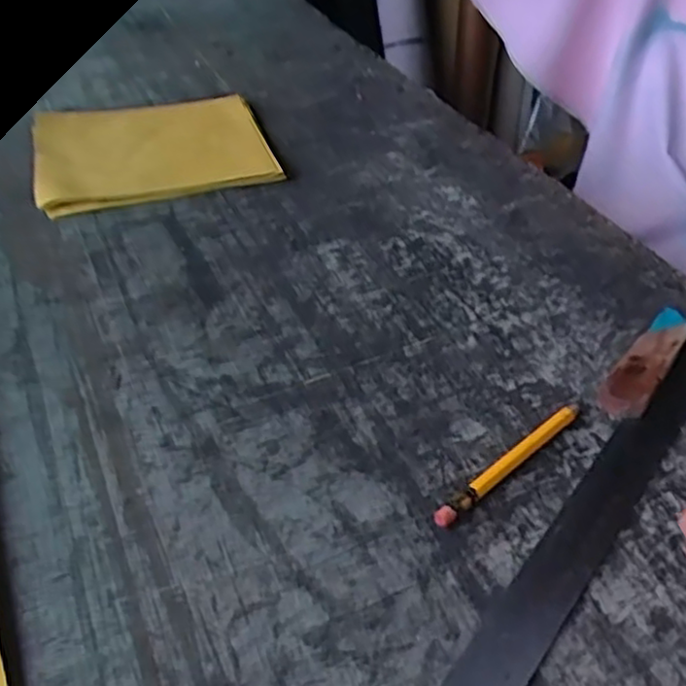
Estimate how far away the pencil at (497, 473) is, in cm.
38.5
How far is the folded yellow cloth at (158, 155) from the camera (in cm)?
66.8
